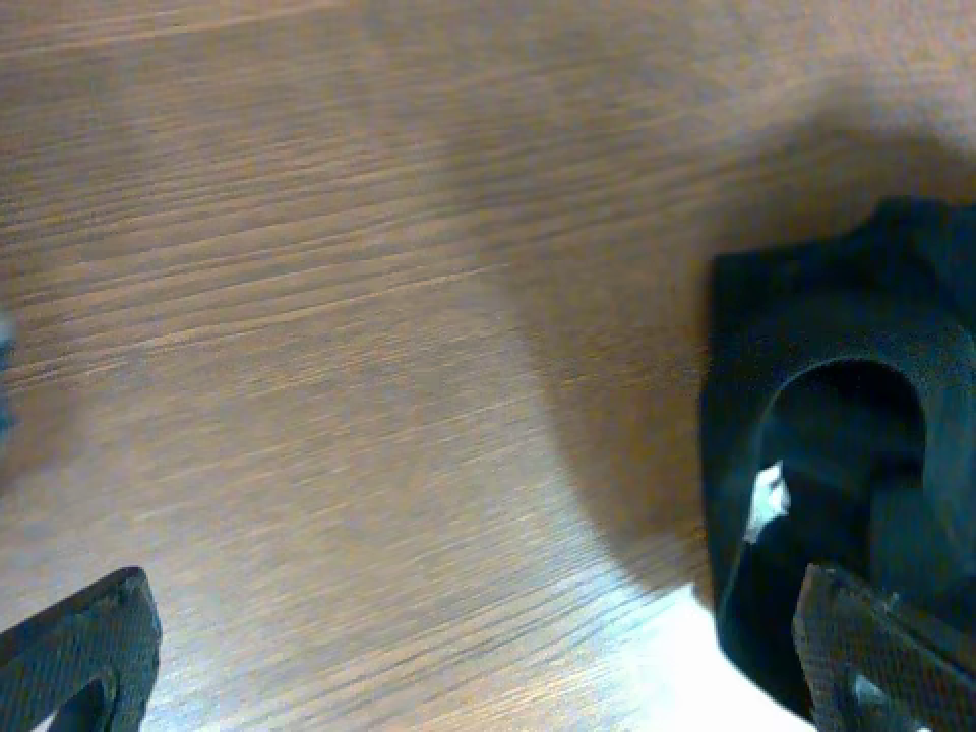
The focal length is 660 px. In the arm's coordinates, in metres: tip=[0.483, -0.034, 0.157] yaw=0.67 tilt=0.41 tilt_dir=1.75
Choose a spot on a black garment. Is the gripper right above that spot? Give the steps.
Black garment: at (920, 336)
Spot straight below the gripper: (394, 411)
Error right in the image ≈ 0.161 m
Error up in the image ≈ 0.034 m
Image right, in the arm's axes = (cos(yaw), sin(yaw)) = (cos(0.67), sin(0.67)) = (0.784, 0.621)
Image up, in the arm's axes = (-sin(yaw), cos(yaw)) = (-0.621, 0.784)
Move = error right · image right + error up · image up = 0.161 · (0.784, 0.621) + 0.034 · (-0.621, 0.784) = (0.105, 0.127) m
Goal = tip + move = (0.483, -0.034) + (0.105, 0.127) = (0.588, 0.093) m
Length of the move = √(0.105² + 0.127²) = 0.165 m
Lined up (within 0.02 m)? 0.165 ≥ 0.02, so no
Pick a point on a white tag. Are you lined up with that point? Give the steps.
White tag: at (771, 499)
Spot straight below the gripper: (394, 411)
Error right in the image ≈ 0.152 m
Error up in the image ≈ -0.036 m
Image right, in the arm's axes = (cos(yaw), sin(yaw)) = (cos(0.67), sin(0.67)) = (0.784, 0.621)
Image up, in the arm's axes = (-sin(yaw), cos(yaw)) = (-0.621, 0.784)
Move = error right · image right + error up · image up = 0.152 · (0.784, 0.621) + (-0.036) · (-0.621, 0.784) = (0.142, 0.066) m
Goal = tip + move = (0.483, -0.034) + (0.142, 0.066) = (0.625, 0.032) m
Length of the move = √(0.142² + 0.066²) = 0.157 m
Lined up (within 0.02 m)? 0.157 ≥ 0.02, so no
